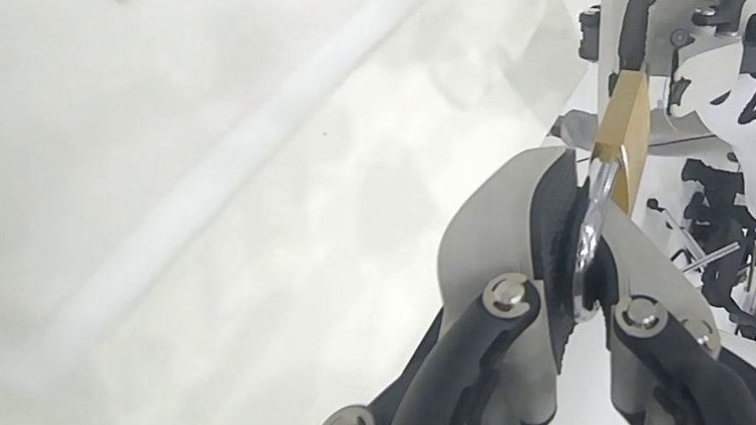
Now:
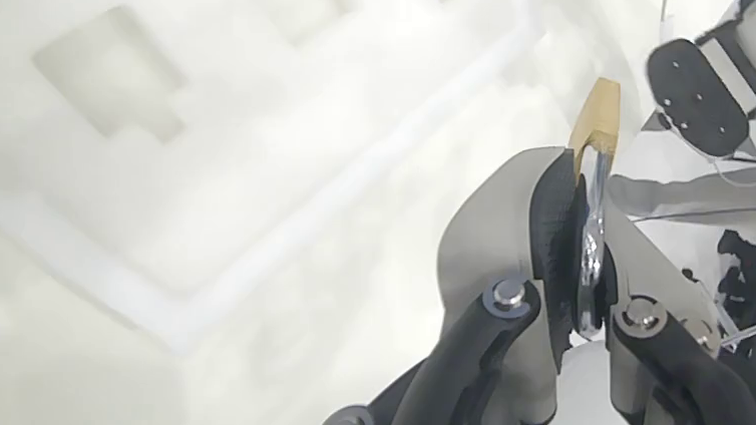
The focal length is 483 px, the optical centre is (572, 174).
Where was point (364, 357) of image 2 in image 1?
[296, 347]
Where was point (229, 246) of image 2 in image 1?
[82, 258]
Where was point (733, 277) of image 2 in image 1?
[698, 202]
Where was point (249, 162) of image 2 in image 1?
[88, 154]
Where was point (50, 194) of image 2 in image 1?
out of view
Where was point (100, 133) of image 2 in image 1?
out of view
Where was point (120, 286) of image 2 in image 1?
out of view
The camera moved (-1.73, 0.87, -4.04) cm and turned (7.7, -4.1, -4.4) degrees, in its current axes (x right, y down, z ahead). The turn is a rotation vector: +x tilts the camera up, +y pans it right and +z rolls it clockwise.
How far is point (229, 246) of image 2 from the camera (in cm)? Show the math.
Match in image 1: (82, 258)
Lens distortion: too large to triangulate
Depth by eye ≈ 22.8 cm
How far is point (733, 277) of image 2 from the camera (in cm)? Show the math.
Match in image 1: (698, 202)
Lens distortion: small
Without the rotation = (698, 202) rotated by (-7.7, 4.1, 4.4) degrees = (733, 281)
Disparity in y = 281 - 277 = 4 px, too small to triangulate
Depth by eye ≈ 271.3 cm
